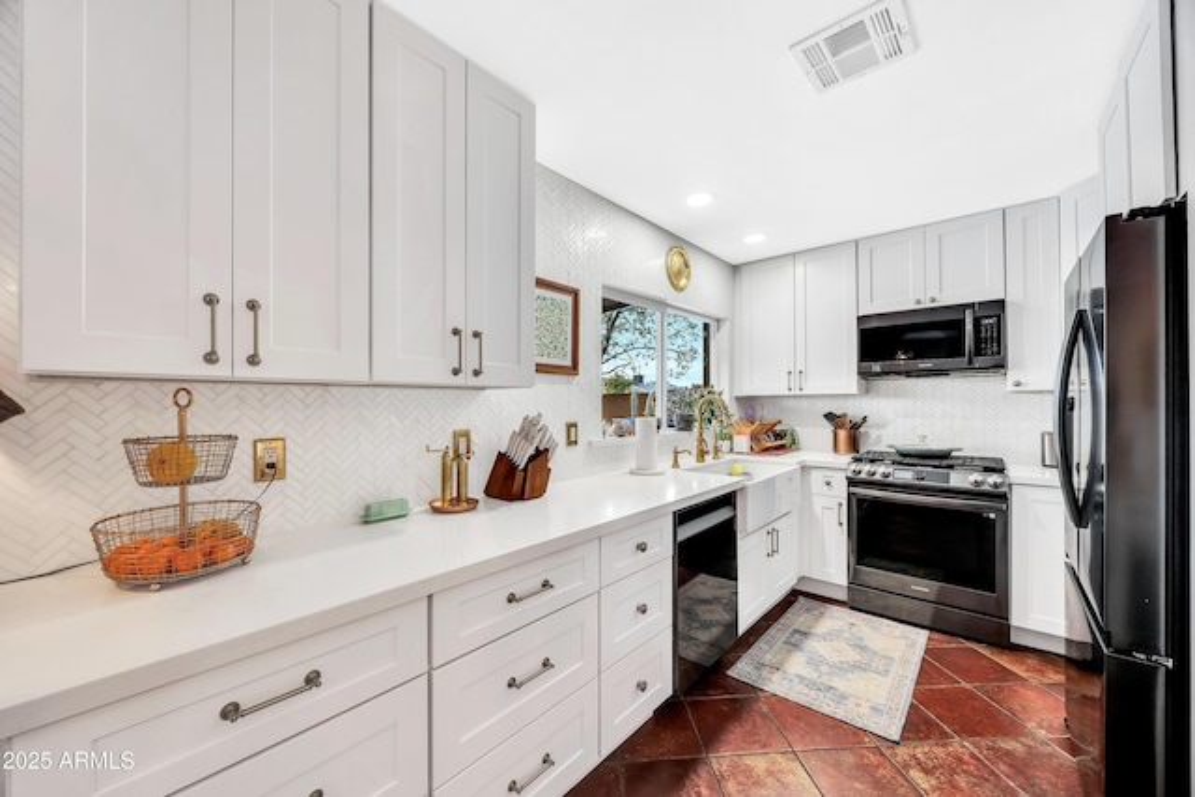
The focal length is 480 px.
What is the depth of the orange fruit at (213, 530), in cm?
117.9
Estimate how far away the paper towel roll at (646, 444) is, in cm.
276.8
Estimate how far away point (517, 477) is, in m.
2.012
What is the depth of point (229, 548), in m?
1.155
